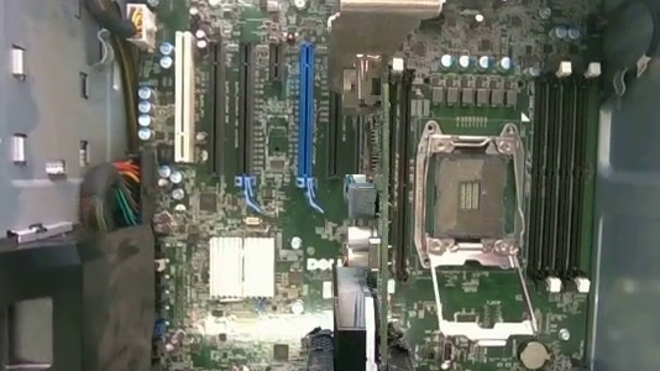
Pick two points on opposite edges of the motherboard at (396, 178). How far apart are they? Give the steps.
Physical span ~ 30.6 cm
Edges: (155, 178), (592, 178)
Apparent span = 592 - 155 = 437 px
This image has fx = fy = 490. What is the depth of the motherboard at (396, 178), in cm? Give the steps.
Distance from the camera = focal length * physical span / apparent span = 490 * 30.6 / 437 = 34.3 cm
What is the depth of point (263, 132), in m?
0.34
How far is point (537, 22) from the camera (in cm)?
33.8
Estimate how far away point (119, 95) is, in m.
0.32
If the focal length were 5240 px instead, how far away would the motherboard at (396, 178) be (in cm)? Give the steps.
Distance from the camera = focal length * physical span / apparent span = 5240 * 30.6 / 437 = 366.9 cm
